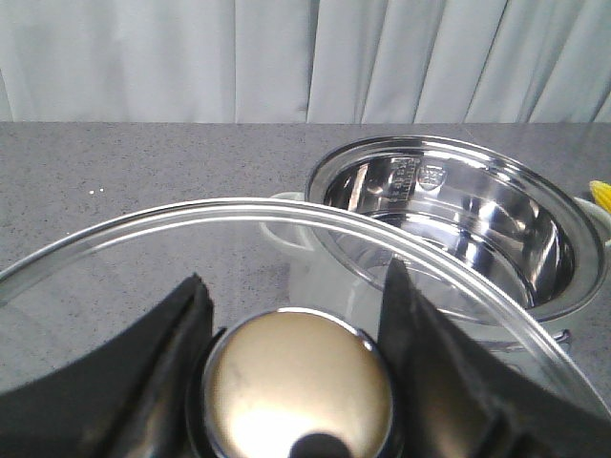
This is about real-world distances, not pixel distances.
Estimate the distance that separates the point at column 293, row 348 and the point at column 471, row 32. No need to be exact. -> Looks like 0.73 metres.
The point at column 471, row 32 — depth? No need to be exact. -> About 0.72 metres from the camera.
What is the distance between the camera and the point at column 293, row 348? No need to be exact. -> It's 0.10 metres away.
Camera distance of the point at column 259, row 218? No need to be exact. -> It's 0.21 metres away.
How far back from the lens is the point at column 537, row 121? No need to be exact. -> Roughly 0.85 metres from the viewpoint.
Depth estimate for the point at column 242, row 160, please. No need to be exact. -> 0.66 metres from the camera.
